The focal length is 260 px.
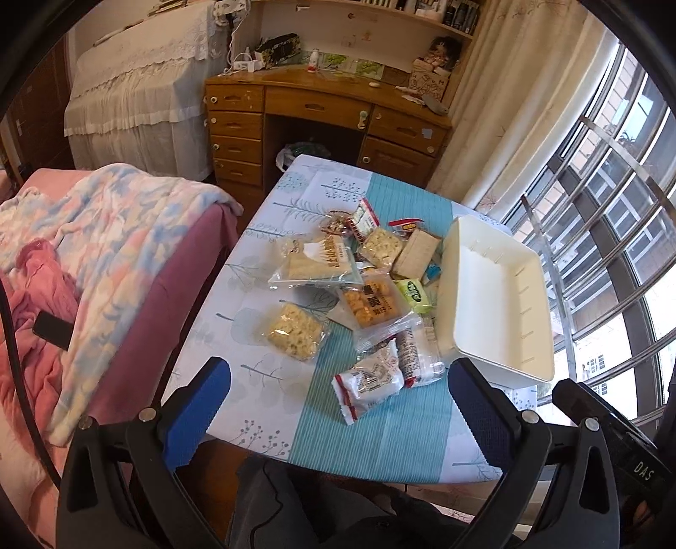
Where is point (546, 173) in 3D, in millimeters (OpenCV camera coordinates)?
(727, -392, 616)

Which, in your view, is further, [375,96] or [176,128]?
[176,128]

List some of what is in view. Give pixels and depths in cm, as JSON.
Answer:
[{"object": "empty white bin", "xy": [494, 304], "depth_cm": 48.9}, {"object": "snack packets", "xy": [359, 292], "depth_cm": 38.1}, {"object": "tablecloth", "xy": [380, 435], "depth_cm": 32.9}]

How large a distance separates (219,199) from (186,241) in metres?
0.17

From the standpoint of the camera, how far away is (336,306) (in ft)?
1.38

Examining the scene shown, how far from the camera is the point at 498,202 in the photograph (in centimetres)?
59.7

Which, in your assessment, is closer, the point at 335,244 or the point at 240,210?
the point at 335,244

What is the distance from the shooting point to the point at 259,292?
1.363ft

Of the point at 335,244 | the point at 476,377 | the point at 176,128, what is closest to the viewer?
the point at 476,377

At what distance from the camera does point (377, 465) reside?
303 mm

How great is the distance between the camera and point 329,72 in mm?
1066

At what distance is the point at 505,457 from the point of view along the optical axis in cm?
5.7

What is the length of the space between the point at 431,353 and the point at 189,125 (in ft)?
5.01

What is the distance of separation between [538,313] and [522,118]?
1.475 ft

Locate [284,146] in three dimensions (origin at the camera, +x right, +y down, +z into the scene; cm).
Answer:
(-31.3, -84.8, 139.0)

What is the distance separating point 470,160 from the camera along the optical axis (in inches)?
23.56

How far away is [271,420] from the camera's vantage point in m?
0.32

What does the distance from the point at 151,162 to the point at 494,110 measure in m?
1.74
